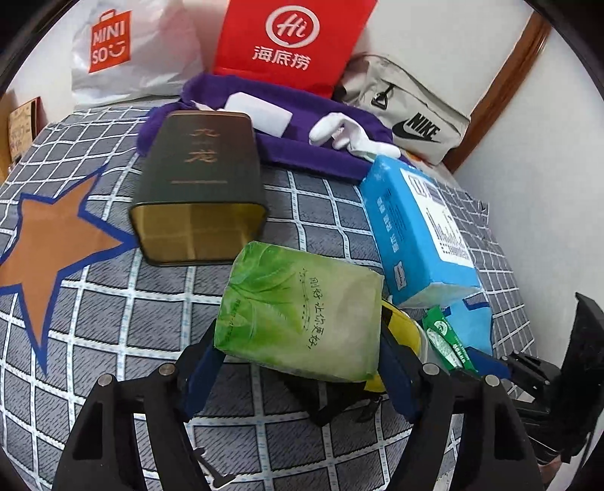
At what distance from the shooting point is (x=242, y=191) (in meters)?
0.118

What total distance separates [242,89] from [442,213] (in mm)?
351

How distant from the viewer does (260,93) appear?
311mm

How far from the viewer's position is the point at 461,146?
0.548 m

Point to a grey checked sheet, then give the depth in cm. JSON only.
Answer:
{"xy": [325, 212], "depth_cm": 22.5}

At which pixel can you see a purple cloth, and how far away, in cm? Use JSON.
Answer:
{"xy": [302, 150], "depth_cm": 22.0}

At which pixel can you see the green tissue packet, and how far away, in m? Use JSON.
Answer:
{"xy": [302, 312], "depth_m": 0.094}

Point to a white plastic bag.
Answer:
(127, 50)

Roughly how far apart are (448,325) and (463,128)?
0.538 metres

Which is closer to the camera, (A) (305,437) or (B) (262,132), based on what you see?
(A) (305,437)

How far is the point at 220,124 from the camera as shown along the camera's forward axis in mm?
149

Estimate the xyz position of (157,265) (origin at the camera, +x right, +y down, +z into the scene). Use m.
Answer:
(-0.099, 0.002, 0.141)

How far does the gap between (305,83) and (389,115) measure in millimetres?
176

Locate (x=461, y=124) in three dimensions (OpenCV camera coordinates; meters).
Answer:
(0.408, -0.348, 0.397)

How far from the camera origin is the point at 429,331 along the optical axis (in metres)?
0.176

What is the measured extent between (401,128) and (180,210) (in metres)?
0.464

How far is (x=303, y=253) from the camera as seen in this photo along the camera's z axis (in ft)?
0.357

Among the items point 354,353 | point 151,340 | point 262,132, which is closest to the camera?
point 354,353

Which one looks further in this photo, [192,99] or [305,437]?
[192,99]

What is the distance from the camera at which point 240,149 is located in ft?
0.453

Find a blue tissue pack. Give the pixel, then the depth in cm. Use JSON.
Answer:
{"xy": [418, 234], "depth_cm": 17.0}

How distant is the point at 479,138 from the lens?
49.0 cm

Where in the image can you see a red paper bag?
(291,42)
